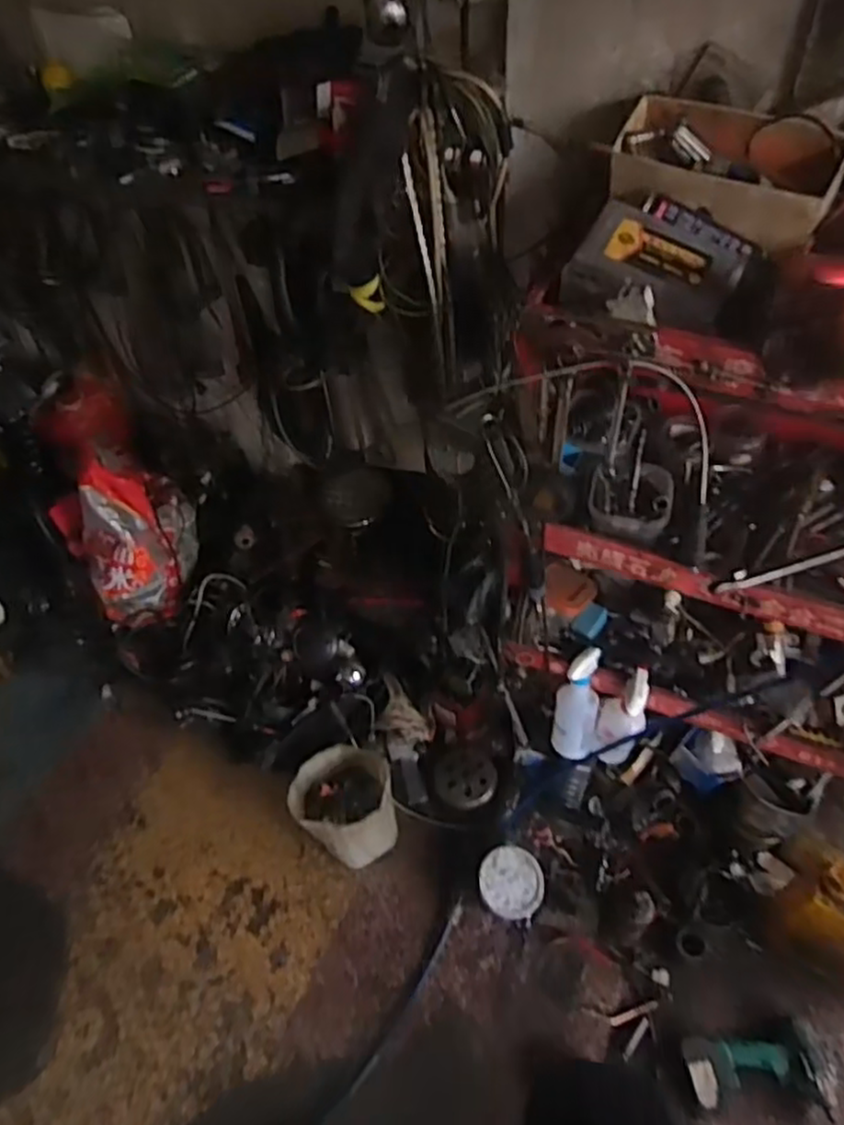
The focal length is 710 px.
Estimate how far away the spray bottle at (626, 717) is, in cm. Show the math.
Edges: (635, 670), (625, 760)
Real size ≈ 16.4 cm
Size in pixels = √((635 - 625)² + (760 - 670)²) = 91 px
Depth = focal length · real size / size in pixels = 710 · 16.4 / 91 = 128.0 cm
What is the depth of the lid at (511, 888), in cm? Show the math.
Edges: (511, 844), (511, 921)
Real size ≈ 14.6 cm
Size in pixels = 921 - 844 = 77 px
Depth = focal length · real size / size in pixels = 710 · 14.6 / 77 = 134.6 cm
